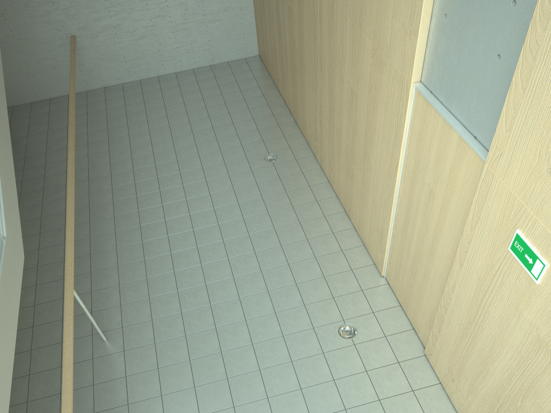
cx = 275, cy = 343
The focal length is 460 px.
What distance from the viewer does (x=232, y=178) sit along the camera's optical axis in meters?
6.27

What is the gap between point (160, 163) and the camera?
6639 mm

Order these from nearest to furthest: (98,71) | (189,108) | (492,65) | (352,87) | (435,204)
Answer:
(492,65) → (435,204) → (352,87) → (189,108) → (98,71)

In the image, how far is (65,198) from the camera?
6.34 meters

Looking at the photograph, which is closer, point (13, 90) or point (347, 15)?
point (347, 15)

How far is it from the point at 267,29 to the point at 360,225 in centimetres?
431

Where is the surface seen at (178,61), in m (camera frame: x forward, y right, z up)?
(8.15, -1.72, 5.03)

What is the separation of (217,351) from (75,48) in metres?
6.00

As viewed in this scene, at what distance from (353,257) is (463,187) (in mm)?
2159

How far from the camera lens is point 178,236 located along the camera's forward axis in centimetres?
567

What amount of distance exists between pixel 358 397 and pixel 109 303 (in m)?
2.93

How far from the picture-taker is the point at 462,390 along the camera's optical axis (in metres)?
3.79

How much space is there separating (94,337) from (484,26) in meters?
4.20

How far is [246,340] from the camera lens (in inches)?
183

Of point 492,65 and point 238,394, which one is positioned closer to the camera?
point 492,65

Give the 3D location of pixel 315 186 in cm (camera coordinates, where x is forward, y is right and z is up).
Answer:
(602, 53, 207)

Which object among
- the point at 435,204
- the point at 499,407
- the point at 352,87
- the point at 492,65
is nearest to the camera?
the point at 492,65

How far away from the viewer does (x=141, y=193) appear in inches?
246

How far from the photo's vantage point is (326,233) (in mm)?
5475

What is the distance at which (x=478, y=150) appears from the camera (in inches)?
111

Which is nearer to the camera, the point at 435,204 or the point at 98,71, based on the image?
the point at 435,204

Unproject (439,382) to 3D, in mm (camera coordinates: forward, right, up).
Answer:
(4199, 1510, -357)

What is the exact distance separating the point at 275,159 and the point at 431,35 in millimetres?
3571
